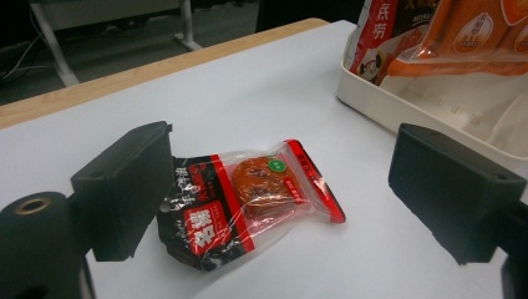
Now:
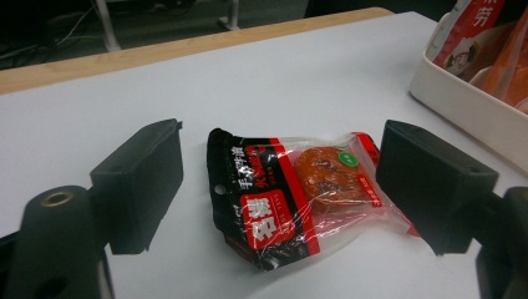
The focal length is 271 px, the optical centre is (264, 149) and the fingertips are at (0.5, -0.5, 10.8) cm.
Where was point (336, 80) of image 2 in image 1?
[273, 93]
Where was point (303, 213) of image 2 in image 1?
[237, 218]
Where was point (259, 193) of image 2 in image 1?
[201, 206]
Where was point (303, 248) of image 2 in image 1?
[240, 247]
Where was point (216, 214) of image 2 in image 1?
[160, 230]
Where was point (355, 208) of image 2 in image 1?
[283, 207]
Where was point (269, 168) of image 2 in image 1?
[209, 183]
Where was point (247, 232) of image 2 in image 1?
[190, 241]
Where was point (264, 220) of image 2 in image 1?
[205, 229]
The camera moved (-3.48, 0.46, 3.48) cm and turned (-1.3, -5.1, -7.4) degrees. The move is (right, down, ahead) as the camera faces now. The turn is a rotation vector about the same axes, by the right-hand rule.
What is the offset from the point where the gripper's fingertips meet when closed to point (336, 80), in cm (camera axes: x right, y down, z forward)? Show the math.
Match in image 1: (273, 93)
Lens distortion: small
With the camera's turn undone = (273, 93) rotated by (1.3, 5.1, 7.4) degrees = (305, 89)
Shift in x = 305 − 336 = -31 px
Pixels from centre = 305 − 264 = 41 px
Depth = (focal length × move right − pixels from centre × move ahead) / shift = (271 × (-3.48) − 41 × 3.48) / (-31) = (-943.08 − 142.68) / (-31) = -1085.76 / (-31) = 35.0 cm
Right of the camera ≈ 9.4 cm
Down from the camera ≈ -9.0 cm
From the fingertips = (right, down, depth) − fingertips = (9.4, -9.0, 35.0) − (0.5, -0.5, 10.8) = (8.9, -8.5, 24.2) cm
Would closing now pinch that exact spot? no
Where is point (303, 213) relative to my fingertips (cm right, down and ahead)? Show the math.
Match in image 1: (237, 218)
Lens distortion: small
With the camera's turn undone = (237, 218) rotated by (1.3, 5.1, 7.4) degrees = (253, 209)
Shift in x = 253 − 303 = -50 px
Pixels from centre = 253 − 264 = -11 px
Depth = (focal length × move right − pixels from centre × move ahead) / shift = (271 × (-3.48) − (-11) × 3.48) / (-50) = (-943.08 − (-38.28)) / (-50) = -904.8 / (-50) = 18.1 cm
Right of the camera = (x − centre x) × depth / focal length = (303 − 264) × 18.1 / 271 = 2.6 cm
Down from the camera = (y − centre y) × depth / focal length = (213 − 149) × 18.1 / 271 = 4.3 cm
From the fingertips = (right, down, depth) − fingertips = (2.6, 4.3, 18.1) − (0.5, -0.5, 10.8) = (2.1, 4.8, 7.3) cm
Would closing now pinch that exact spot? no
